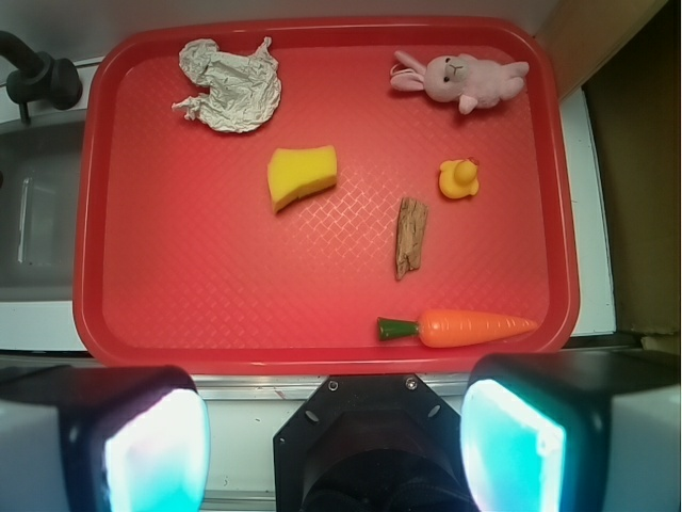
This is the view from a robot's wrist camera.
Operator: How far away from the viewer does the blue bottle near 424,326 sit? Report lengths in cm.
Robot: I don't see the blue bottle anywhere in the frame.
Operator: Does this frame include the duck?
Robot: Yep
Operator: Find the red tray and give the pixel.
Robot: 320,330
